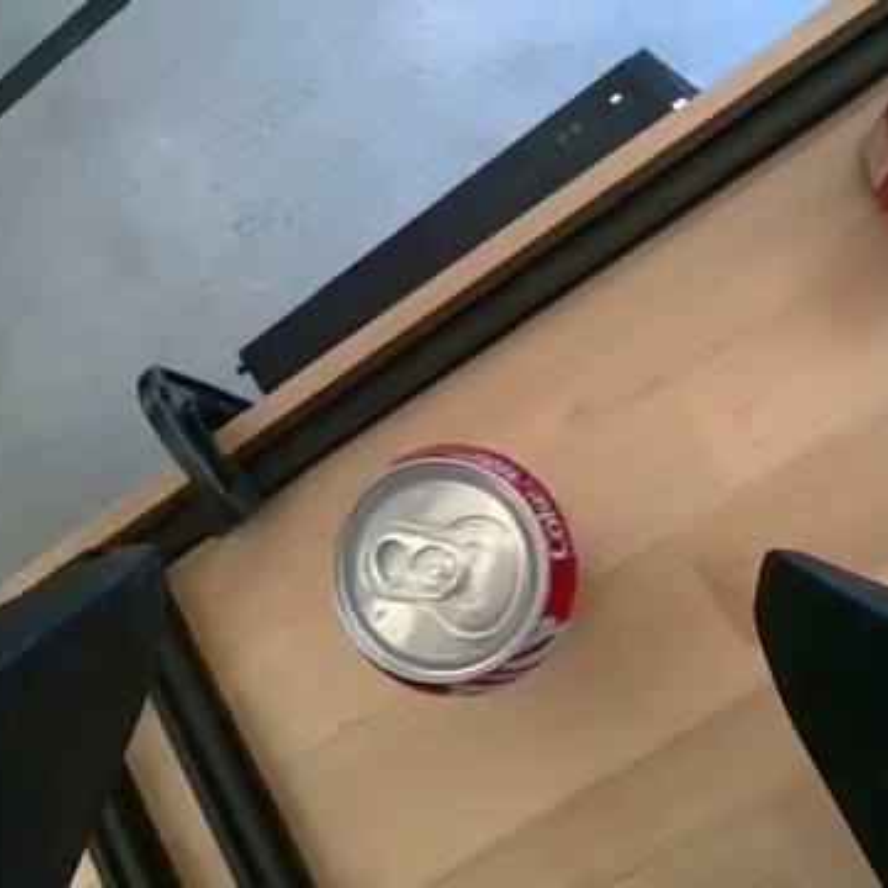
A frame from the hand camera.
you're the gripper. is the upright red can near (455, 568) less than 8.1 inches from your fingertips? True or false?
True.

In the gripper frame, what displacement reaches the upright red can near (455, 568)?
0.5 inches to the right, 1.5 inches down, 3.0 inches forward.

